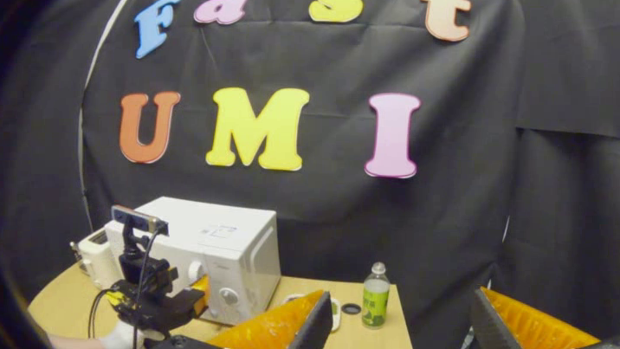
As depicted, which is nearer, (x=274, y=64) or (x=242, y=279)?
(x=242, y=279)

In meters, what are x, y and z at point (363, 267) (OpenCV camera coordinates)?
(0.177, 0.376, 0.924)

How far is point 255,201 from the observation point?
3.120 feet

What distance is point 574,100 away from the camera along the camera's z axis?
18.38 inches

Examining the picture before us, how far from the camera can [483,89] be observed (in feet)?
2.505

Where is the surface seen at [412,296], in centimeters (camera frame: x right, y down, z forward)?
(37.0, 54.3, 92.0)

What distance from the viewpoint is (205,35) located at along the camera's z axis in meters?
0.878

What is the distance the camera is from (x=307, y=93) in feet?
2.882

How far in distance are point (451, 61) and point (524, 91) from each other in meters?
0.288

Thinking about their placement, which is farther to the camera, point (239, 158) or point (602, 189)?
point (239, 158)

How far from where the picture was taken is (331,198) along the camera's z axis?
899 mm

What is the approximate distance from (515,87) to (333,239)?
89.3 cm

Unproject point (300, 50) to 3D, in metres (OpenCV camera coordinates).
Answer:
(-0.059, -0.471, 0.858)

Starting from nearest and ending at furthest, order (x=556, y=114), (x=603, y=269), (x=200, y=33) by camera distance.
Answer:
(x=603, y=269) → (x=556, y=114) → (x=200, y=33)

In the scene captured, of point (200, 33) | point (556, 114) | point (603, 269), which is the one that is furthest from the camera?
point (200, 33)

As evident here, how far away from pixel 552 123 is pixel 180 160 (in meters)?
1.242

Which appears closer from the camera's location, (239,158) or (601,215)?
(601,215)

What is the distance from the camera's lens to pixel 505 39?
0.704 m

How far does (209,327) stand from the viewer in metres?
0.585

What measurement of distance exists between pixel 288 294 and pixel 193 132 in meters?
0.683

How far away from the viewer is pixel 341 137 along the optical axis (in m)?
0.873

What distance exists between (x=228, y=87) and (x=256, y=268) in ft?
2.204

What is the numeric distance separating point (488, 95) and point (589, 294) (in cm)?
79.8
